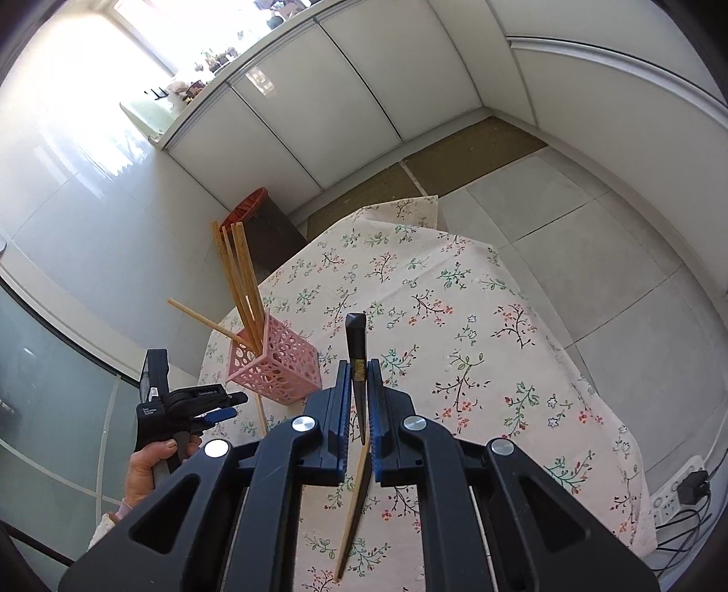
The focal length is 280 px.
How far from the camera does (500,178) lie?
0.739m

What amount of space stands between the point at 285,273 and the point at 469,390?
0.406 meters

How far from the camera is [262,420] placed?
37.3 cm

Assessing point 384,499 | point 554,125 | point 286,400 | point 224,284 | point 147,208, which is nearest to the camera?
point 384,499

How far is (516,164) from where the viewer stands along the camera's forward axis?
73.1 centimetres

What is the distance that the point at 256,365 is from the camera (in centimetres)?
29.0

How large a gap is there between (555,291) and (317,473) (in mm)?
598

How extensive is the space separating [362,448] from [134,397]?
492 mm

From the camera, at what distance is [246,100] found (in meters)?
0.800

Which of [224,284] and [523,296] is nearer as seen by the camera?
[523,296]

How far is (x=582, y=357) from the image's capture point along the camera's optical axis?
1.270 ft

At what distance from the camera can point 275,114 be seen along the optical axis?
86.7cm

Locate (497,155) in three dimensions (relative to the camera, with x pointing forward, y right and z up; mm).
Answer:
(800, 482, 506)

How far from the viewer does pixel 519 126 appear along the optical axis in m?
0.799

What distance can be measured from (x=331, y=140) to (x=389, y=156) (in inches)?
10.17

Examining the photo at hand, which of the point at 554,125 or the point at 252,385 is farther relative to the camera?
the point at 554,125

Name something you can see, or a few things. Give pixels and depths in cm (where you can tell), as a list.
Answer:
- power strip (667, 501)
- dark chopstick (356, 364): 11.5 cm
- pink holder (278, 364): 29.9 cm
- dark bin (273, 232): 100.2 cm

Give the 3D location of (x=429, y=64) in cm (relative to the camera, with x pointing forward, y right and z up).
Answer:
(76.1, 26.7, 90.2)
